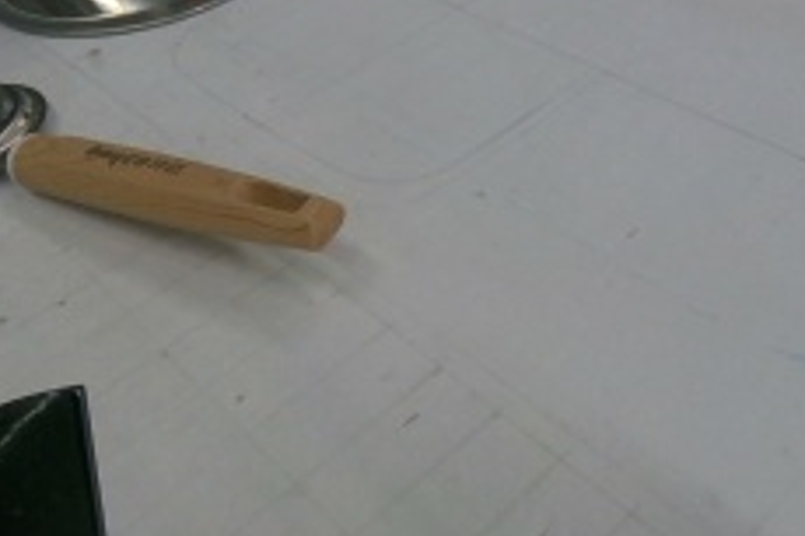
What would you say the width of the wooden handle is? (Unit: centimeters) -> Around 2.0 cm across.
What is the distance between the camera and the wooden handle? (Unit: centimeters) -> Around 21.5 cm.
